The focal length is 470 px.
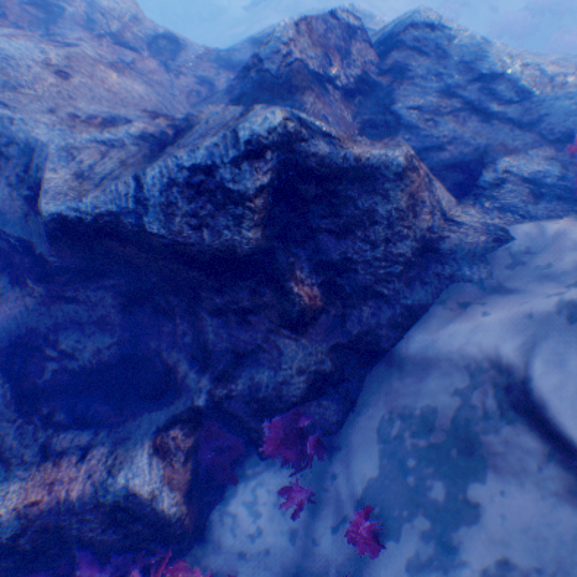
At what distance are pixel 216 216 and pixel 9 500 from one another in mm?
2939

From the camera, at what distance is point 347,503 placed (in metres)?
4.79

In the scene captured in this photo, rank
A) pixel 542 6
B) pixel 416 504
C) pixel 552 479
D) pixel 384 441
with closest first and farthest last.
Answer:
pixel 552 479 < pixel 416 504 < pixel 384 441 < pixel 542 6

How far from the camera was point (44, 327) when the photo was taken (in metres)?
5.66

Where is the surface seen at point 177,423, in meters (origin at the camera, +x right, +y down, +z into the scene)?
(-1.03, 1.27, 4.88)

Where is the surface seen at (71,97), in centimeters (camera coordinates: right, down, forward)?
(-263, -238, 591)

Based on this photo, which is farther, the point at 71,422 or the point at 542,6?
the point at 542,6

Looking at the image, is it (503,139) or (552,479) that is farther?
(503,139)

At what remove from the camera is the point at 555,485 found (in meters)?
3.39

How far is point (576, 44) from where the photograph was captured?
15.1 m

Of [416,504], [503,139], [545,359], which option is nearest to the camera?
[545,359]

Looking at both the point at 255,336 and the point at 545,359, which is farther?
the point at 255,336

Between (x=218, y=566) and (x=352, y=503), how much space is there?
1559 millimetres

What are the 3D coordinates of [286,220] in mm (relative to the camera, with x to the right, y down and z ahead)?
(-3, -717, 4780)

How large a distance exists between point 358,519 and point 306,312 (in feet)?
6.36

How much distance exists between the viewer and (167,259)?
4731 mm

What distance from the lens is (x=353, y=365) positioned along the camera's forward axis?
16.9 feet

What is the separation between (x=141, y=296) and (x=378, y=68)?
456 cm

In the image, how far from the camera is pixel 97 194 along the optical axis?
444 centimetres

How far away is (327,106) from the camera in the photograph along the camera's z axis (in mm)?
6073

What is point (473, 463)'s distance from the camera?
3.90m

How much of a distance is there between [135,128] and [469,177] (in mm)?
4077

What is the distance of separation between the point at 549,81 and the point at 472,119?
1.31 meters
